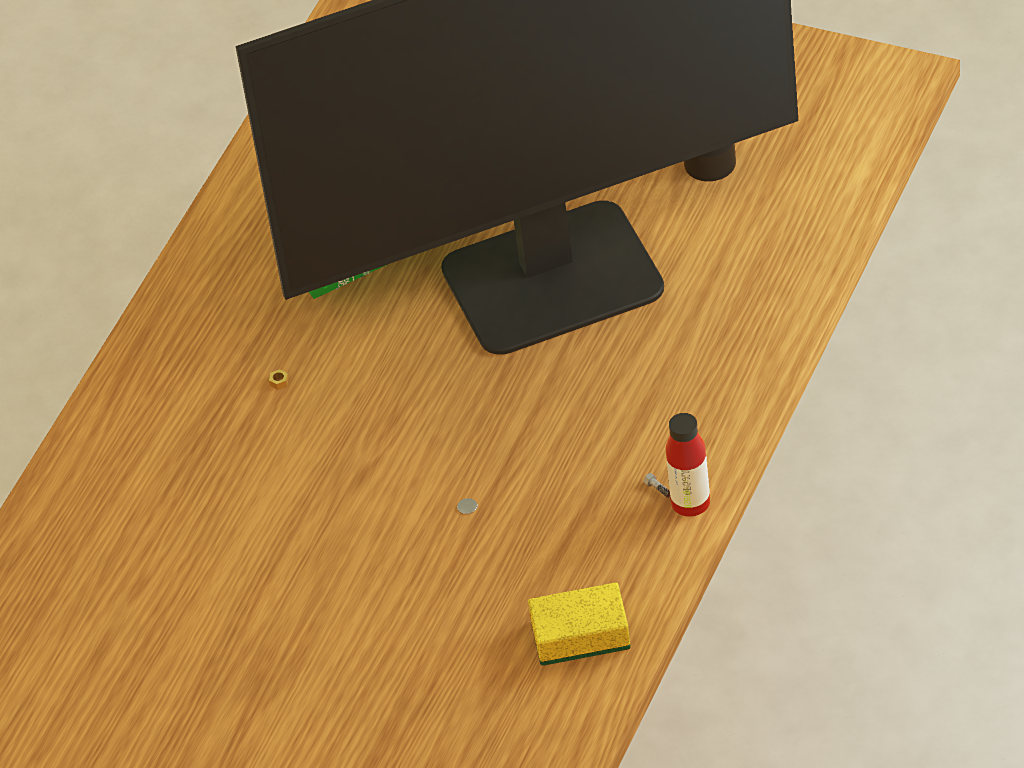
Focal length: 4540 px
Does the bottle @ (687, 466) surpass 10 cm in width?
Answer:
Nope
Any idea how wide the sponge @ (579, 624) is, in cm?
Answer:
Around 10 cm, I'd say.
